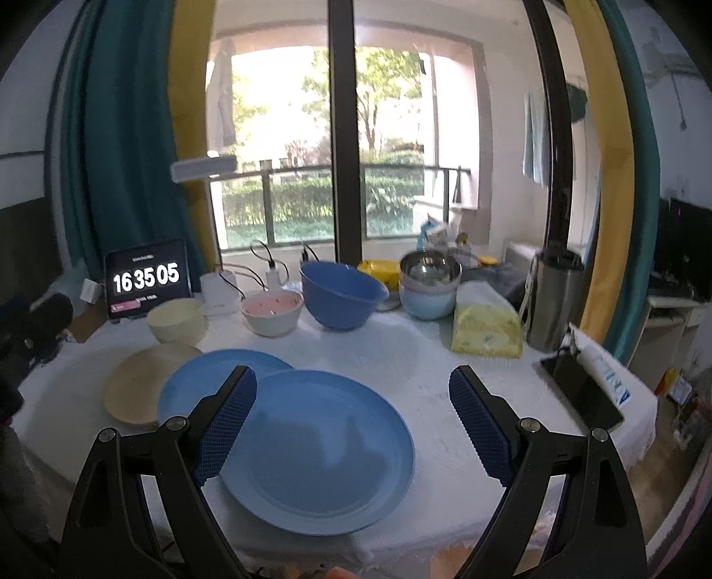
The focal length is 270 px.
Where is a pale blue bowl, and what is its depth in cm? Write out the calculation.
Pixel: (427, 301)
Edge pixels: (399, 285), (458, 285)
Span in pixels = 458 − 399 = 59 px
Physical span ≈ 10.6 cm
Depth = focal length × physical span / span in pixels = 270 × 10.6 / 59 = 48.5 cm
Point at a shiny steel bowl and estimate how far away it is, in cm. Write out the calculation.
Pixel: (430, 267)
Edge pixels: (399, 272), (461, 272)
Span in pixels = 461 − 399 = 62 px
Physical span ≈ 11.7 cm
Depth = focal length × physical span / span in pixels = 270 × 11.7 / 62 = 51.0 cm
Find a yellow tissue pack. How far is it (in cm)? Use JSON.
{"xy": [487, 332], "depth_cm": 38.6}
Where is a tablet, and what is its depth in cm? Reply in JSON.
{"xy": [149, 279], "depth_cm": 53.6}
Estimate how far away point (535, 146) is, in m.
1.349
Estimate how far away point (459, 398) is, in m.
0.099
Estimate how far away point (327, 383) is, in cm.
30.6
